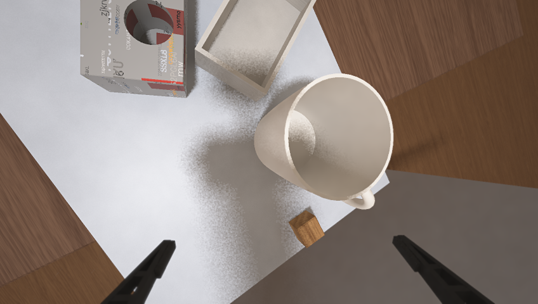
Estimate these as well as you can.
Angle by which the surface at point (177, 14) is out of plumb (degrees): 90
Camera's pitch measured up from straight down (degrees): 18
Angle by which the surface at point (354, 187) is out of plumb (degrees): 1
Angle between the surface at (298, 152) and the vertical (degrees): 90
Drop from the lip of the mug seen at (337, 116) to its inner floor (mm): 108
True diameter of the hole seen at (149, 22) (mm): 35
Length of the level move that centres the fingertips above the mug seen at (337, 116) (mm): 81
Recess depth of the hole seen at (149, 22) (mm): 47
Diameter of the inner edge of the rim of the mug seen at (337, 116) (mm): 88
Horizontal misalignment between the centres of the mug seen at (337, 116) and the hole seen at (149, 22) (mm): 166
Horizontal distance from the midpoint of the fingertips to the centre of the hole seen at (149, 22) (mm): 157
